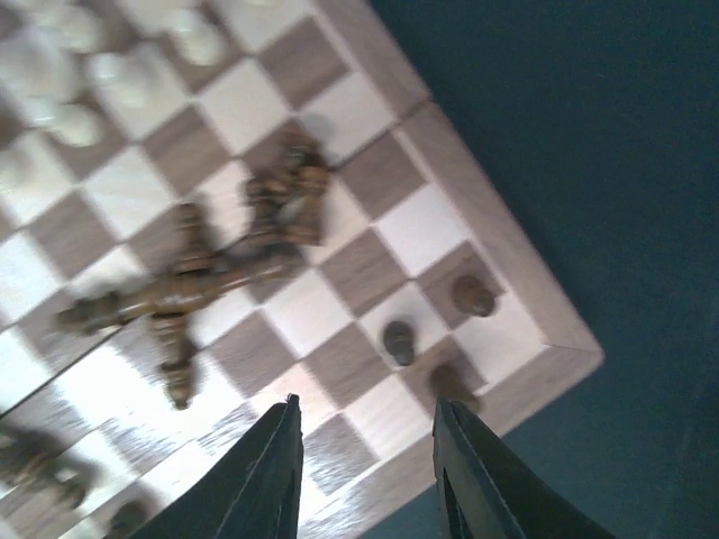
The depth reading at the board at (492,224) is 0.192 m.
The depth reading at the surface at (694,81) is 0.213 m.
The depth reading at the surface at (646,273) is 0.222 m.
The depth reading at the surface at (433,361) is 0.197 m.
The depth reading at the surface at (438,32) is 0.206 m.
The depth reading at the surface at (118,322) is 0.179 m.
